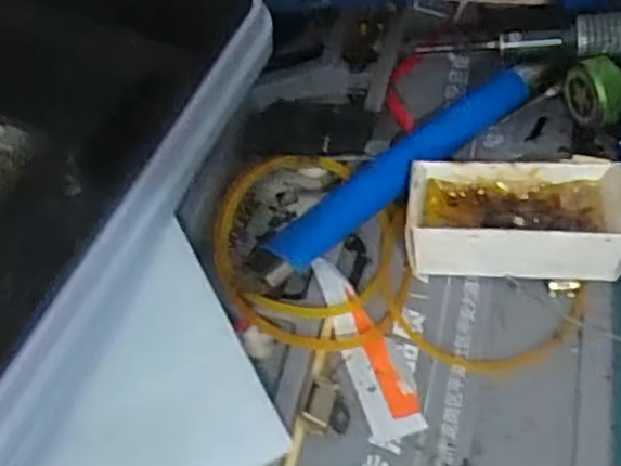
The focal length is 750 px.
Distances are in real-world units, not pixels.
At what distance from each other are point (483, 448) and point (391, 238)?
0.182ft

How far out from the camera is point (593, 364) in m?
0.16

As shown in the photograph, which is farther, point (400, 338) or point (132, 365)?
point (400, 338)

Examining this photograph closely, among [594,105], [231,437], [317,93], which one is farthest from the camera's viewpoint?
[317,93]

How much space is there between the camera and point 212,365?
0.500 feet

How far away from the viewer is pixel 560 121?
0.20m

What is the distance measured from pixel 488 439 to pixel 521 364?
0.02 meters

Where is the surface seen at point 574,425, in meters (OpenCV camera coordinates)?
(0.054, 0.040, 0.156)

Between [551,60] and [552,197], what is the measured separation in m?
0.05

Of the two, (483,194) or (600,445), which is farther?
(483,194)

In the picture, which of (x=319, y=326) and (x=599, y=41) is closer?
(x=319, y=326)

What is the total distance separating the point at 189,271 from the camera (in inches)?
6.33

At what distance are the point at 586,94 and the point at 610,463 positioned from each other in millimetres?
92

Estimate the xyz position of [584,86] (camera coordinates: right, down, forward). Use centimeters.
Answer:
(7.0, -3.8, 19.4)

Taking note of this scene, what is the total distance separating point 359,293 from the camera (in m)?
0.17

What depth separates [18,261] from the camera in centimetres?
14.2

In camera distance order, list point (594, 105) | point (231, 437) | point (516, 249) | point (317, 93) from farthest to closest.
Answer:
1. point (317, 93)
2. point (594, 105)
3. point (516, 249)
4. point (231, 437)

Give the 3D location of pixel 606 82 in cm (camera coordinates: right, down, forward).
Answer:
(7.4, -3.8, 19.0)

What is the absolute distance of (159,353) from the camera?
15.1cm

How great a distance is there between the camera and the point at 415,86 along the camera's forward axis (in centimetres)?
21.9

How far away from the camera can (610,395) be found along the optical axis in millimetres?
158

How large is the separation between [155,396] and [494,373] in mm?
72
